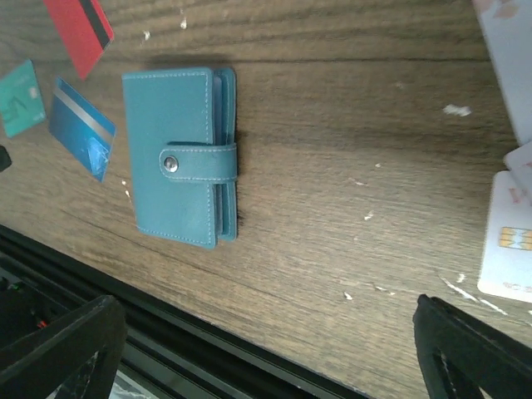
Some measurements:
[request] Which side of the teal-blue card near (21, 101) do I nudge, left or right, so it ends up closer to the middle of the image?
[reply] Left.
[request] To slide the blue card near (78, 125) toward the centre of the photo, which side of it should I push, right or left?
[reply] Left.
[request] If you stood in front of the camera facing into its lens, which hand would be on the side of the teal-blue card near (21, 101): left or right?
[reply] Right.
